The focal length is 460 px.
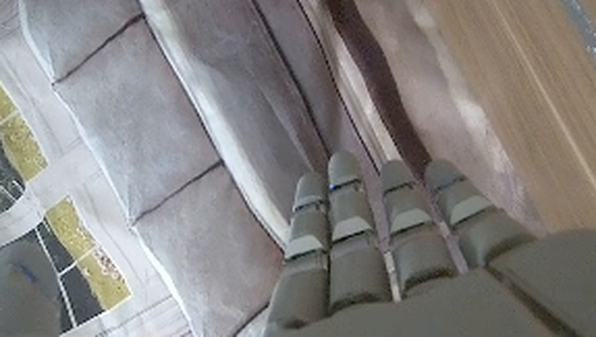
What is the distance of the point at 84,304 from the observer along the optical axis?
653 millimetres

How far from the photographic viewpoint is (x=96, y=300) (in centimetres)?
64.3

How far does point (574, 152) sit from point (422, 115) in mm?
211

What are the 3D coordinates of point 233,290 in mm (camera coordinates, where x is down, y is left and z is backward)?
(136, 78, -552)

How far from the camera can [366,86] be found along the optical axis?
57.8cm

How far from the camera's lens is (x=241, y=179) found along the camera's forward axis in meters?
0.551

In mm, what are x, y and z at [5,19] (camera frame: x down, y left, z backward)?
(-172, 374, -610)

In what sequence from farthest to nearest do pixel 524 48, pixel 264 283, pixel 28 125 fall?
pixel 28 125 > pixel 264 283 > pixel 524 48

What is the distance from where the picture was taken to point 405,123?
0.579 meters

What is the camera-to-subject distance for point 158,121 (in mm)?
574

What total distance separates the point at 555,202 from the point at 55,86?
23.54 inches

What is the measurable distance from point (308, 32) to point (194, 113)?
6.48 inches

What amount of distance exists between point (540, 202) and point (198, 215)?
1.309 ft

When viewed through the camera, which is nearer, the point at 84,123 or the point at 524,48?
the point at 524,48

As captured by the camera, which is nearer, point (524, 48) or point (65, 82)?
point (524, 48)

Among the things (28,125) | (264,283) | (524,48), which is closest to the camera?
(524,48)

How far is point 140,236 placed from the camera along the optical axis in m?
0.584

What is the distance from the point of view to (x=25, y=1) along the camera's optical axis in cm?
60.6

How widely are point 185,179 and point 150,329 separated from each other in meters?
0.197

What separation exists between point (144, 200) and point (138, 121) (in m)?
0.090

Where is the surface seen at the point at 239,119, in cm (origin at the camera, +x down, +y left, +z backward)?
(-5.1, 6.9, -55.2)

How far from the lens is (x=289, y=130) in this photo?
560 mm

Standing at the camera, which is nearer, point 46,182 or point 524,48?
point 524,48
